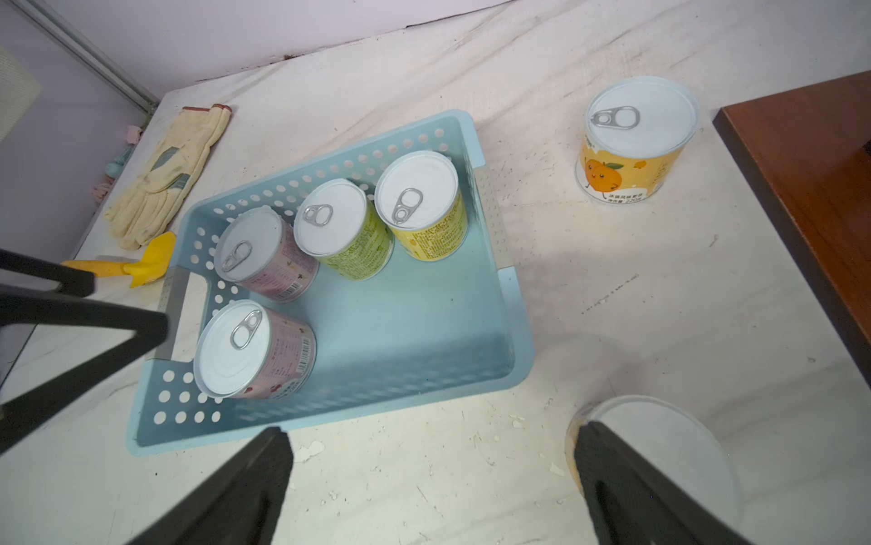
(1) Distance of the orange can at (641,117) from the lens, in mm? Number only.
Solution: 236
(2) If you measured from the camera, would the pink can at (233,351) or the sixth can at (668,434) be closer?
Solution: sixth can
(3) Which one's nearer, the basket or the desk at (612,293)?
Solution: basket
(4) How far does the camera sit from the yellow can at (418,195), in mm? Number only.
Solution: 262
